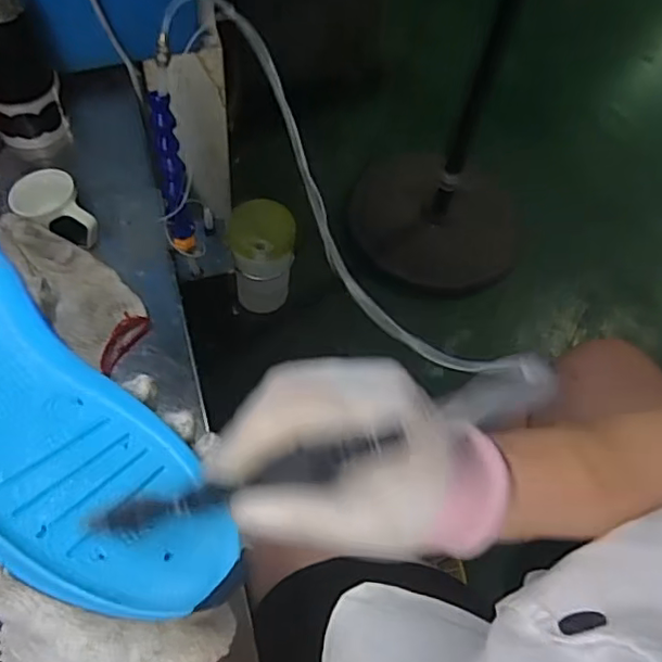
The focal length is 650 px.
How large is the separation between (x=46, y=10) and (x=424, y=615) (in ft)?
2.289

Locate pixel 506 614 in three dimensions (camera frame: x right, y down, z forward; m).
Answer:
(0.075, 0.126, 0.289)

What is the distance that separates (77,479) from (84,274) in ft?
1.189

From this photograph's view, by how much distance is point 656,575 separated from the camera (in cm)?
26.6

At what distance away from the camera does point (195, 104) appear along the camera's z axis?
0.875 m

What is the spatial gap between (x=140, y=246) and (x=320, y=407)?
0.452 m

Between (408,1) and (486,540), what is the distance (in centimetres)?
156.4

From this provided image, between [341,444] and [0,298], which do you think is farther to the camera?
[0,298]

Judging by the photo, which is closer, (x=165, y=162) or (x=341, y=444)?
(x=341, y=444)

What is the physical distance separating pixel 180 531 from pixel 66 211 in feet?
1.355

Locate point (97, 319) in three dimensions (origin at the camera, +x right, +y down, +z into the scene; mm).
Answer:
(-221, -10, 583)

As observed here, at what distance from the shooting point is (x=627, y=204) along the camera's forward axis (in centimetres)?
192.2

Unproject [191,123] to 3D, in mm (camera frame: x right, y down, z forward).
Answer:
(-197, -281, 884)

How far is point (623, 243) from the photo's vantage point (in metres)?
1.907

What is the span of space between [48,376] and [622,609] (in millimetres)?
267

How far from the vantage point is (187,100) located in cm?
86.9

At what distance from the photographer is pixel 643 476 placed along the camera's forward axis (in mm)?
316

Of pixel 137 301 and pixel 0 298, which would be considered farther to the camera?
pixel 137 301

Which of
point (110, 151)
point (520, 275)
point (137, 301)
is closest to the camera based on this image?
point (137, 301)

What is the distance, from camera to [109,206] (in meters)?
0.662

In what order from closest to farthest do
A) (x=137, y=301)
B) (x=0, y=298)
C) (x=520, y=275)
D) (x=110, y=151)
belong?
(x=0, y=298)
(x=137, y=301)
(x=110, y=151)
(x=520, y=275)

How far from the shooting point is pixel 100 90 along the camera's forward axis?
29.72 inches

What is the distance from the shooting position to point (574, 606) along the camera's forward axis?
272mm
